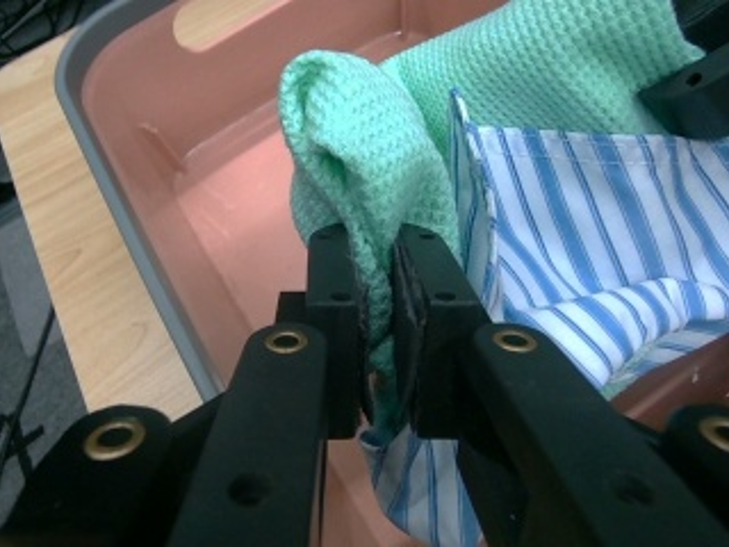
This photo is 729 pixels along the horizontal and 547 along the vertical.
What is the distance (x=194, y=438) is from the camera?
0.07 m

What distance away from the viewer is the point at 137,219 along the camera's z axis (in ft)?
0.56

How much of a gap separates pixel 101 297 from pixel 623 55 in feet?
0.81

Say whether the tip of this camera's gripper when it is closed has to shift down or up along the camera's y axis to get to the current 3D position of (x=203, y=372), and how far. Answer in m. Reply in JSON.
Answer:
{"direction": "down", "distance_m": 0.025}

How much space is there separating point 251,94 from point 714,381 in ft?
0.84

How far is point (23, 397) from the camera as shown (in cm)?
93.0

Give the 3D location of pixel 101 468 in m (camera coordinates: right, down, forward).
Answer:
(-0.030, 0.022, 0.054)

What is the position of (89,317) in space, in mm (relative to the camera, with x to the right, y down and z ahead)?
(-143, 23, 248)

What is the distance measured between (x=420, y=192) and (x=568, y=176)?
0.117ft

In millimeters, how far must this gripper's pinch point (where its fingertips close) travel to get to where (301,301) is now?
25

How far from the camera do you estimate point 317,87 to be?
0.10 m

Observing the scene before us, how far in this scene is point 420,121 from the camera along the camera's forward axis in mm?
116

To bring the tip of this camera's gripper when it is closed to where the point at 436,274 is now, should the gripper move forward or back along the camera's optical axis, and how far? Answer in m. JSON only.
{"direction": "back", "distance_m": 0.023}

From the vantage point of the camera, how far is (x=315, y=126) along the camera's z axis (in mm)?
96

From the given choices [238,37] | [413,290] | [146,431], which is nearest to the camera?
[146,431]

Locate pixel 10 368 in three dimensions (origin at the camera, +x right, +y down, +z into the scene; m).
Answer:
(-0.722, 0.193, 0.962)

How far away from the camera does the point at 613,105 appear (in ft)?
0.38

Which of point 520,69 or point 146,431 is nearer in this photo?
point 146,431

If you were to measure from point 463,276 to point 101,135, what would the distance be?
17.5 cm

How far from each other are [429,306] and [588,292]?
0.05 meters

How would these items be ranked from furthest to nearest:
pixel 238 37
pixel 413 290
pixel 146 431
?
pixel 238 37 → pixel 413 290 → pixel 146 431

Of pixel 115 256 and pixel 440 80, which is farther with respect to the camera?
pixel 115 256

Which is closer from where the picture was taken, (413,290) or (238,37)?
(413,290)

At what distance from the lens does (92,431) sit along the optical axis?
5.9 centimetres

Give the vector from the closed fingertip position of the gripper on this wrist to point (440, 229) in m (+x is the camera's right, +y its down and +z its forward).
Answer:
(0.014, -0.012, 0.004)

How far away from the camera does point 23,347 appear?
97.7 cm
